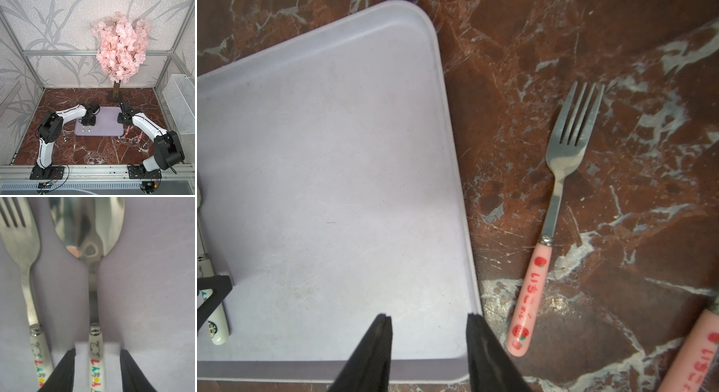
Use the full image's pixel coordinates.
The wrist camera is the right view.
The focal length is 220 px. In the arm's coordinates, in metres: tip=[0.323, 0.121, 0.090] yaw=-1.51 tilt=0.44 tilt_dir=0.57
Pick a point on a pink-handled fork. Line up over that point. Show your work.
Pink-handled fork: pixel (566, 158)
Spot straight below the gripper: (454, 257)
Error right in the picture ≈ 0.076 m
Error up in the picture ≈ 0.070 m
Picture right, in the arm's axes = (cos(yaw), sin(yaw)) = (cos(-1.51), sin(-1.51)) = (0.061, -0.998)
Picture up, in the arm's axes = (-sin(yaw), cos(yaw)) = (0.998, 0.061)
Move = error right · picture right + error up · picture up = 0.076 · (0.061, -0.998) + 0.070 · (0.998, 0.061) = (0.074, -0.072) m
Target = tip + move = (0.323, 0.121) + (0.074, -0.072) = (0.397, 0.049) m
Length of the move = √(0.074² + (-0.072)²) = 0.103 m
Lined up to begin with (within 0.02 m)? 0.103 ≥ 0.02, so no
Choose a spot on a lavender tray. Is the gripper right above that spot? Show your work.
Lavender tray: pixel (324, 170)
Spot straight below the gripper: (454, 257)
Error right in the picture ≈ -0.113 m
Error up in the picture ≈ 0.064 m
Picture right, in the arm's axes = (cos(yaw), sin(yaw)) = (cos(-1.51), sin(-1.51)) = (0.061, -0.998)
Picture up, in the arm's axes = (-sin(yaw), cos(yaw)) = (0.998, 0.061)
Move = error right · picture right + error up · picture up = -0.113 · (0.061, -0.998) + 0.064 · (0.998, 0.061) = (0.057, 0.117) m
Target = tip + move = (0.323, 0.121) + (0.057, 0.117) = (0.380, 0.238) m
Length of the move = √(0.057² + 0.117²) = 0.130 m
Lined up (within 0.02 m)? 0.130 ≥ 0.02, so no
